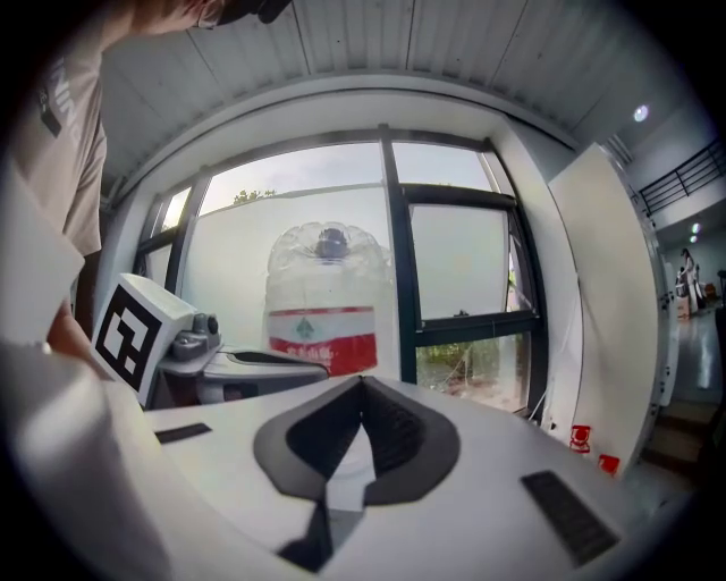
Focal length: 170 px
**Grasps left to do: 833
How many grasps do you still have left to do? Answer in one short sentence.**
I have 833 grasps left to do.

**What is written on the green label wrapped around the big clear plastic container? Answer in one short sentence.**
The container's label is mainly red and white rather than green, and its writing is too blurry for me to read with certainty.

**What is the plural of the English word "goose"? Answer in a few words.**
The plural is "geese".

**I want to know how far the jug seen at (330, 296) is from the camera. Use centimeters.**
24.2 cm

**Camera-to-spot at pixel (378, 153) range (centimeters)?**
107.6 cm

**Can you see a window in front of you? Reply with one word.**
Yes

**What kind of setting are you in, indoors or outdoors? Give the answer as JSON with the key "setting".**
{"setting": "indoors"}

